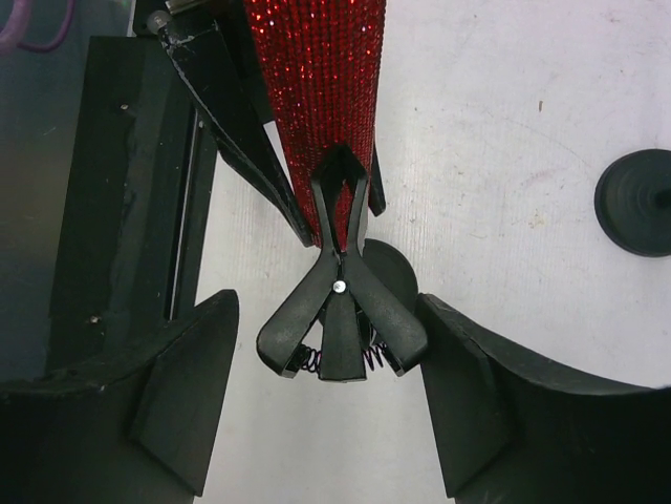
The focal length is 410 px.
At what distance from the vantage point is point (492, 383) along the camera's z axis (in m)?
0.079

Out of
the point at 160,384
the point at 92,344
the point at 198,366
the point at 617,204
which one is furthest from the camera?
the point at 92,344

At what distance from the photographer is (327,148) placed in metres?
0.153

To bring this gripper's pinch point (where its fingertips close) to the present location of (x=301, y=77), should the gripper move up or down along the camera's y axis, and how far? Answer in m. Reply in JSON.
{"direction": "up", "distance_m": 0.071}

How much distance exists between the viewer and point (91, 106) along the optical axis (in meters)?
0.477

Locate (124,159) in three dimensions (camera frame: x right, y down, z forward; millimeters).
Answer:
(-239, -104, 468)

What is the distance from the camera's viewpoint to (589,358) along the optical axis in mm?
408

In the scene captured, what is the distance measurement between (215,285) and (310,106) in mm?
344

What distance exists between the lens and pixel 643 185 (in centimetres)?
40.5

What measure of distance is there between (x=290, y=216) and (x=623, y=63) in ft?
1.432

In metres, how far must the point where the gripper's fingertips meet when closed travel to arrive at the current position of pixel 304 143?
0.059

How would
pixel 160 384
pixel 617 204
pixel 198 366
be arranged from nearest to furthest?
pixel 160 384 → pixel 198 366 → pixel 617 204

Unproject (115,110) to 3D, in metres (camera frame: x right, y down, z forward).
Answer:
(-0.252, -0.161, 0.474)

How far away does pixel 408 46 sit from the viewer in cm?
45.6

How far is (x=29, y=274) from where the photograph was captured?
464 millimetres

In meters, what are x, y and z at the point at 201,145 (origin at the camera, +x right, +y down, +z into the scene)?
(-0.151, -0.120, 0.472)

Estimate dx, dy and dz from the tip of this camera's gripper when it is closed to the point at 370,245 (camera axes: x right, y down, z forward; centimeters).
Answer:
(4.1, -2.4, 28.0)

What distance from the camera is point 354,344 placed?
0.396ft

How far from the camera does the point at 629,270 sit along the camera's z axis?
0.414 m

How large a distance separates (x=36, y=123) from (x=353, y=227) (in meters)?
0.510

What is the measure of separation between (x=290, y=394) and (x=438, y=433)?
1.090 feet

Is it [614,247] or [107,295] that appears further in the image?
[107,295]

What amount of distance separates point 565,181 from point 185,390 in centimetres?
44.4

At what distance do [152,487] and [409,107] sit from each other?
0.436 m

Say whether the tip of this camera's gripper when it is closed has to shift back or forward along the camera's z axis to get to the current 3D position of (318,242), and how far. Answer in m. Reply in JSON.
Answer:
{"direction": "forward", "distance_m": 0.081}

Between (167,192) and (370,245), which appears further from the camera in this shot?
(167,192)

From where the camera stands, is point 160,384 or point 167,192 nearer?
point 160,384
